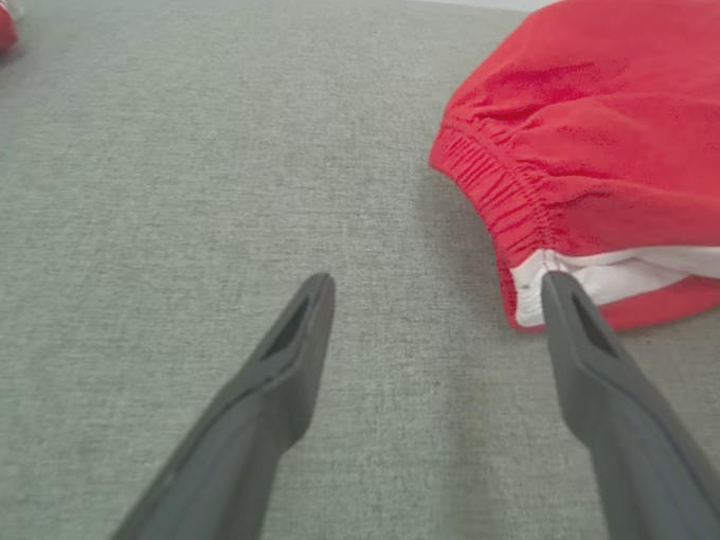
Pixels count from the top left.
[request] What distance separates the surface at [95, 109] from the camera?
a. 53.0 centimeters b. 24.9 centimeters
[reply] b
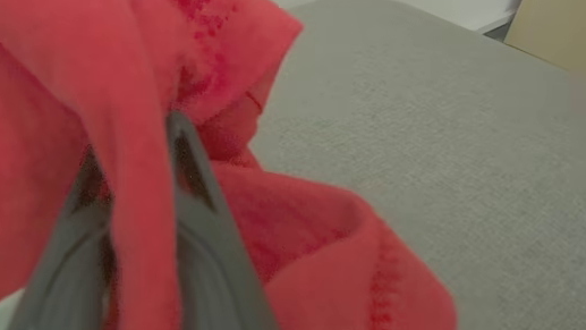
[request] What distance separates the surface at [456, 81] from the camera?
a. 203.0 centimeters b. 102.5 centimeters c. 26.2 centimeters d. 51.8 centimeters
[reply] d
